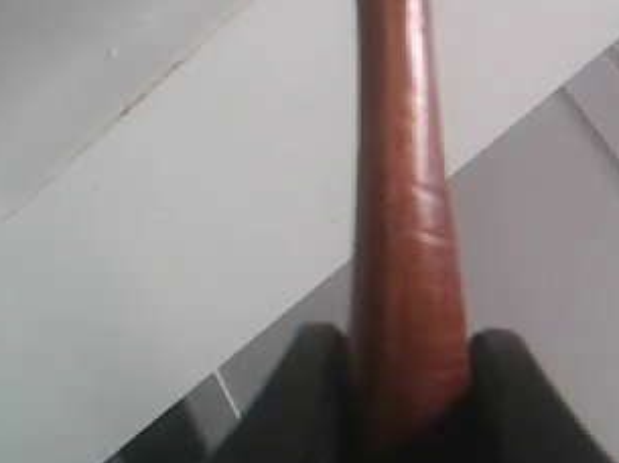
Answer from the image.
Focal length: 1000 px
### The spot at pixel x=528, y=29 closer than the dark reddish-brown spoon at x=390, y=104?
No

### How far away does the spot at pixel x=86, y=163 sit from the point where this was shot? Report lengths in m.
0.370

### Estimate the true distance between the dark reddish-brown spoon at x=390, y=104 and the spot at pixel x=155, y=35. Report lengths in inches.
9.4

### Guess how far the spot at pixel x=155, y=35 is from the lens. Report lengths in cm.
33.0

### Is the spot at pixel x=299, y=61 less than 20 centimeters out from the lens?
No

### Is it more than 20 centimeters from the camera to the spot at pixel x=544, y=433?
No

